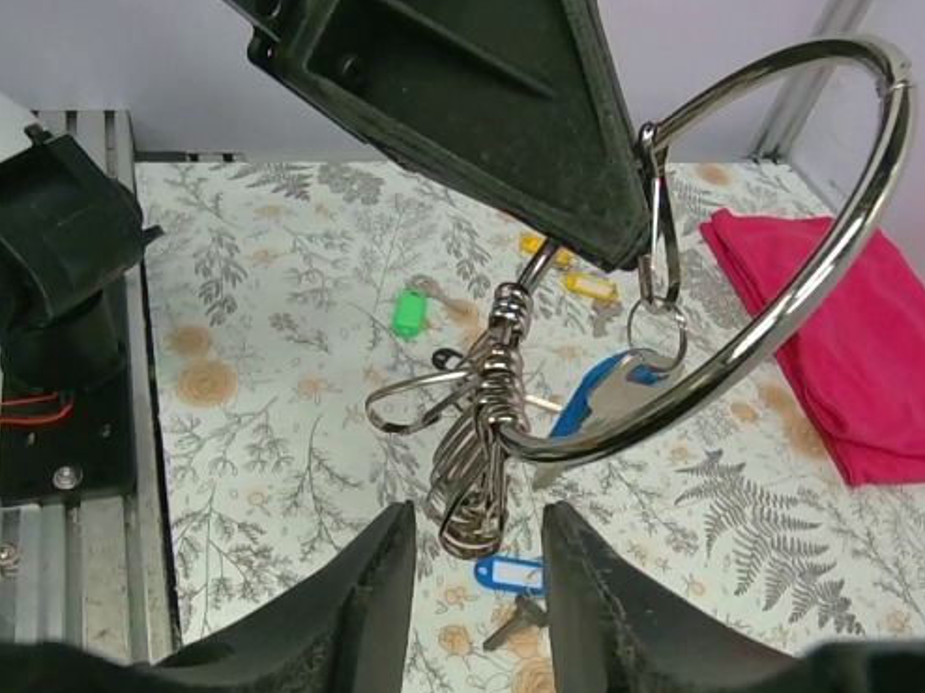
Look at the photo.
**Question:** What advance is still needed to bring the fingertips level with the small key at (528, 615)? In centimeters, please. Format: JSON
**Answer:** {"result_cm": 10.7}

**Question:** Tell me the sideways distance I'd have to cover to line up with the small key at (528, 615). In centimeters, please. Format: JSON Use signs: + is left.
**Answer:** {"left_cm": -2.6}

